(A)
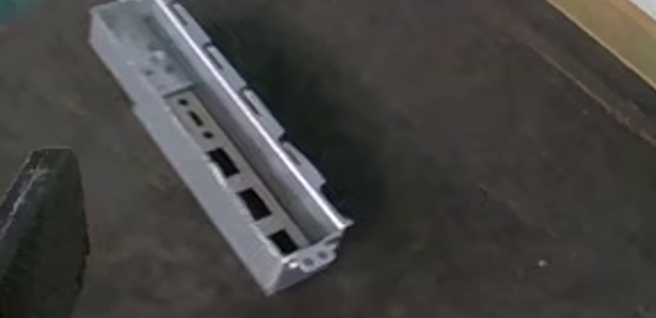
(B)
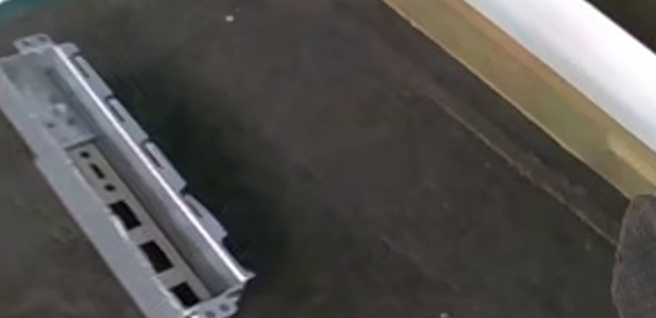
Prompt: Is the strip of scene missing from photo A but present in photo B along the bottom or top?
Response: top

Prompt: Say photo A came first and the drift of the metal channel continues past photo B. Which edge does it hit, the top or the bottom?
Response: the bottom

